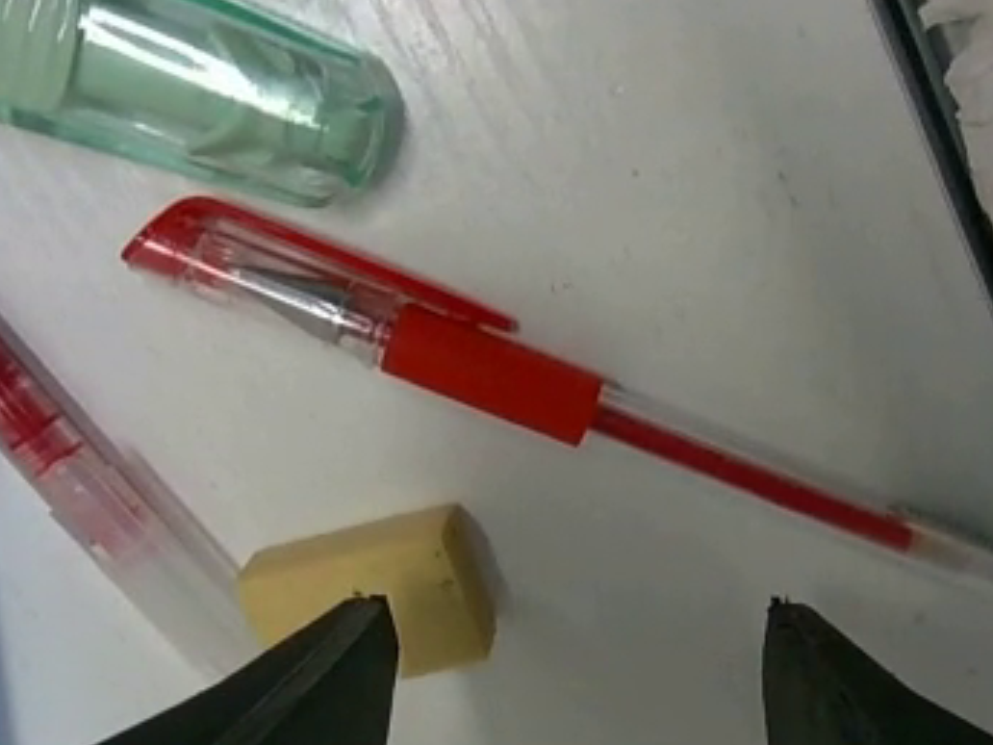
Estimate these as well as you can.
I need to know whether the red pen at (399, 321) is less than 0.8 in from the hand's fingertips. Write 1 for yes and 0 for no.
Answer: 0
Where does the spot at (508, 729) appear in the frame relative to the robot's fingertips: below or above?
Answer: below
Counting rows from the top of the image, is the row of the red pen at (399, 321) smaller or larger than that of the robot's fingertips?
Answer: smaller
